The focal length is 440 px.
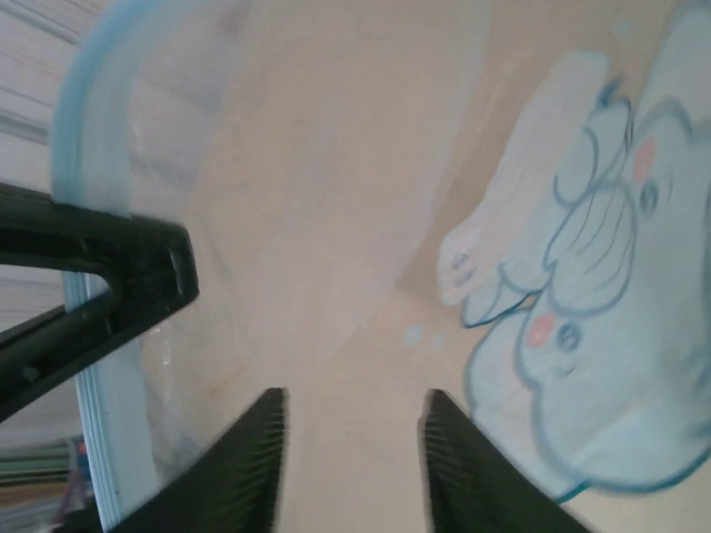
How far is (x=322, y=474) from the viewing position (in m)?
0.37

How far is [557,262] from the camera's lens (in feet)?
0.91

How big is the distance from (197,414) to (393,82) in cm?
40.7

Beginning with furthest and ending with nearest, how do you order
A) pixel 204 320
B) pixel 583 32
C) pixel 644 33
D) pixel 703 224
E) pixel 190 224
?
pixel 190 224 → pixel 204 320 → pixel 583 32 → pixel 644 33 → pixel 703 224

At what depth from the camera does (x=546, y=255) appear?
0.28 meters

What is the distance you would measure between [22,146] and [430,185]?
0.46m

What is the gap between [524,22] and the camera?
314 mm

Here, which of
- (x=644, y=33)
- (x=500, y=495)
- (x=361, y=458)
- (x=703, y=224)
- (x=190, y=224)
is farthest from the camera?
(x=190, y=224)

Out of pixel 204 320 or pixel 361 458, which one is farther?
pixel 204 320

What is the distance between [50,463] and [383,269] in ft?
1.51

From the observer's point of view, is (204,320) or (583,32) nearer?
(583,32)

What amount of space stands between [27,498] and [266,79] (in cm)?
54.2

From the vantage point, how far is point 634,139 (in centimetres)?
26.0

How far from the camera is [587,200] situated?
10.69 inches

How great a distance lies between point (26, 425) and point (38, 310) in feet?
0.55

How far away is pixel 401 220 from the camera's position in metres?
0.36

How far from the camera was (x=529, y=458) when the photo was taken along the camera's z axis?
0.27 meters

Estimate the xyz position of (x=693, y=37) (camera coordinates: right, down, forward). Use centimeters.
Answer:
(19.5, -13.0, 24.9)

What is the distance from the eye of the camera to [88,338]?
0.291ft

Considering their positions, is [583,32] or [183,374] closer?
[583,32]

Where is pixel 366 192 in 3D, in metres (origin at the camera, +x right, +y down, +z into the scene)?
(0.012, -0.063, 0.385)

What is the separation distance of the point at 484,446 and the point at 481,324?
0.24m

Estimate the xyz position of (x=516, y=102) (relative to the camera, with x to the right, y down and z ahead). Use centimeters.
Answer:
(11.6, -11.5, 31.0)
